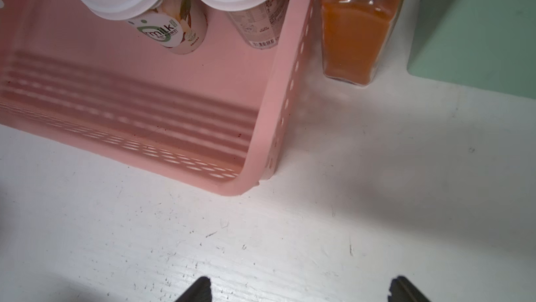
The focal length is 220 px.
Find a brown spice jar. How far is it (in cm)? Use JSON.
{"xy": [359, 26], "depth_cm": 12.6}
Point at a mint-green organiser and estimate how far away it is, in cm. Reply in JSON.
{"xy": [513, 33], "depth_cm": 12.5}
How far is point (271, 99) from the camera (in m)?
0.114
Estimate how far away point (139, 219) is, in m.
0.203
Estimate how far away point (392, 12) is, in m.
0.114
